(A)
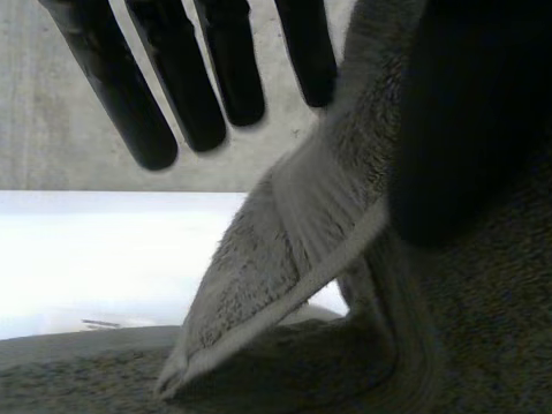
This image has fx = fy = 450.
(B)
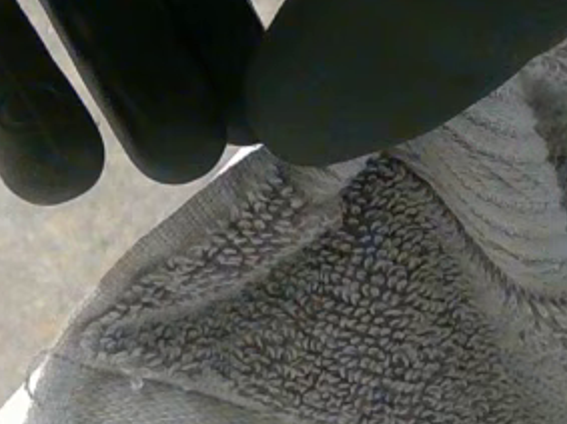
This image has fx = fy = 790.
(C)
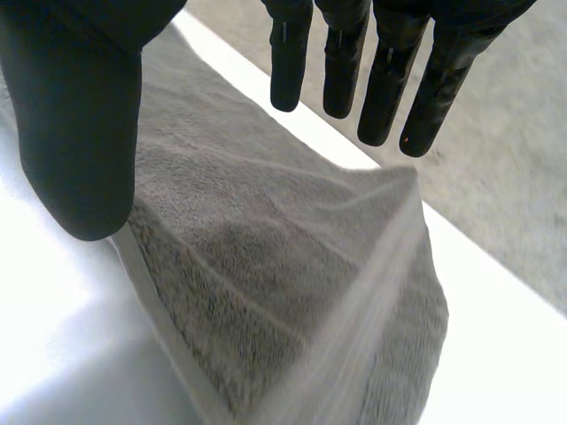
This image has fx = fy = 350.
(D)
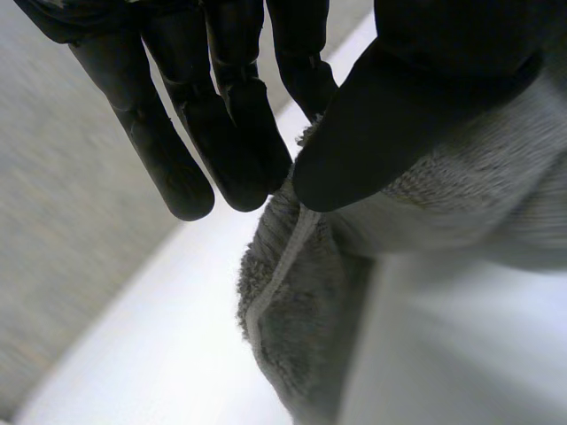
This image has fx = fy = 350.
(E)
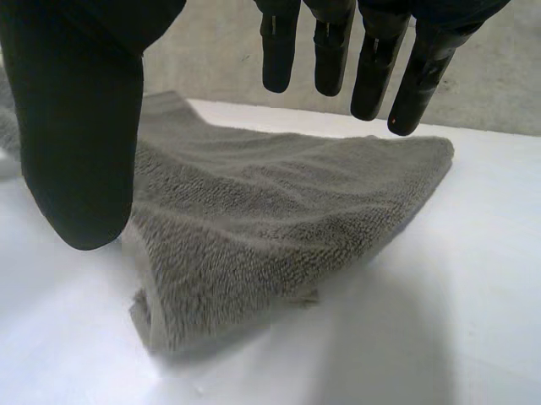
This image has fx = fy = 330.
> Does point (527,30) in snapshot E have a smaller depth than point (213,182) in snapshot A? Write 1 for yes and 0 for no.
1
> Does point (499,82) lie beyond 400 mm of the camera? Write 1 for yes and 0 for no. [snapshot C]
1
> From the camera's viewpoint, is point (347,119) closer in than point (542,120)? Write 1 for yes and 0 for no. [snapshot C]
0
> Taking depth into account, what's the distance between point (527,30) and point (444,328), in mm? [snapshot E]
around 523 mm
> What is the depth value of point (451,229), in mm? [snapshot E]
around 331 mm
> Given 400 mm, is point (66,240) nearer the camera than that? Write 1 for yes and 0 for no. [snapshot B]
0
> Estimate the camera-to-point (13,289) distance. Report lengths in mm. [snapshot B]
around 630 mm
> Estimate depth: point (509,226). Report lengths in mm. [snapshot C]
around 559 mm
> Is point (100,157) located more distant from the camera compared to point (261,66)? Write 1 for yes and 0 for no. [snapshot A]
0
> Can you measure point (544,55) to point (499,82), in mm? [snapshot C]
around 62 mm
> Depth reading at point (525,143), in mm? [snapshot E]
around 518 mm
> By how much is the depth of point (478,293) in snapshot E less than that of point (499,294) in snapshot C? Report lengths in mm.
239 mm
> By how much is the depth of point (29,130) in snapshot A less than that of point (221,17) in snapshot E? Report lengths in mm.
164 mm
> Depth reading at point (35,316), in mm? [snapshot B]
around 638 mm
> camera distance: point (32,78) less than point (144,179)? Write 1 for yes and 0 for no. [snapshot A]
1
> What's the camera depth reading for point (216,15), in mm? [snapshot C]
around 774 mm
